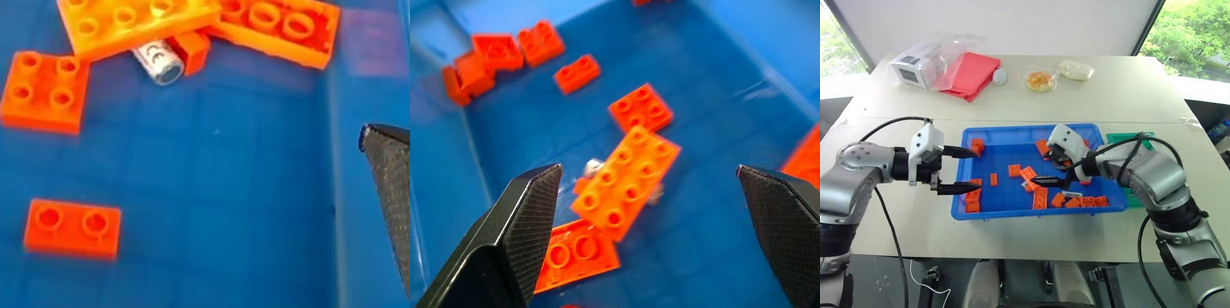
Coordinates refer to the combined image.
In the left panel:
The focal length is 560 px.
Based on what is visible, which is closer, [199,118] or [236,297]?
[236,297]

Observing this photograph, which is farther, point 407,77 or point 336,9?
point 336,9

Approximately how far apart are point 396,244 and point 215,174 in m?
0.113

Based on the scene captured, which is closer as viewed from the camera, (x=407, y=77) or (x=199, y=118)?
(x=407, y=77)

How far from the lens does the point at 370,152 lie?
0.108 metres

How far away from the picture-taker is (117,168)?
20.2 cm

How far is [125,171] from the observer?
0.203 meters

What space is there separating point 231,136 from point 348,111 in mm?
43

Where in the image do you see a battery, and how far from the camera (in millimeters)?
(157, 61), 219 millimeters

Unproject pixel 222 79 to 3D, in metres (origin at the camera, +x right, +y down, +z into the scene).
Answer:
(0.007, -0.031, 0.230)

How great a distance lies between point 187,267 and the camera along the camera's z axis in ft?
0.622

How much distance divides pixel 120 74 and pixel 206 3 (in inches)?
1.77

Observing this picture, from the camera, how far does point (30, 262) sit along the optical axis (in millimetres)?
180

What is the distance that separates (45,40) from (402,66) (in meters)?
0.137

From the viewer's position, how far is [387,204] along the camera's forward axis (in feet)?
0.335

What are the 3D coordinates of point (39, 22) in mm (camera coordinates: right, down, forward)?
(-71, -57, 231)

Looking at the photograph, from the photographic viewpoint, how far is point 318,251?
0.658ft

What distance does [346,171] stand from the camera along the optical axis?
206 millimetres
